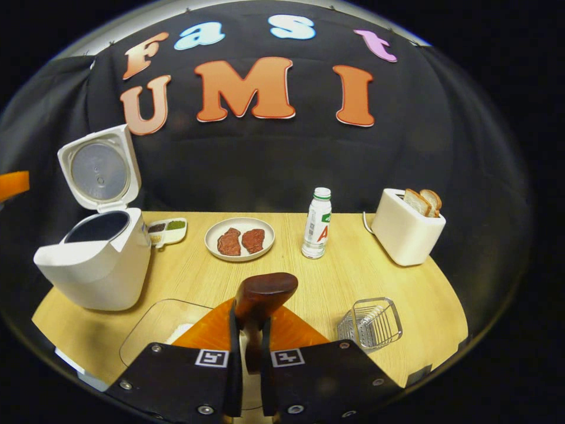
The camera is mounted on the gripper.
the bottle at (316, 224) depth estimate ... 42.9 cm
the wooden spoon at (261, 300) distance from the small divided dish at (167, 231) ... 59.1 cm
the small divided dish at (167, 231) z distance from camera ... 54.1 cm
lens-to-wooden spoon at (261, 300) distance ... 8.1 cm
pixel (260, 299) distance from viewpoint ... 8.1 cm
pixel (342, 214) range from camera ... 72.2 cm
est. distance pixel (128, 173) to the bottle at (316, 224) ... 46.8 cm
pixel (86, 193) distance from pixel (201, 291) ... 43.9 cm
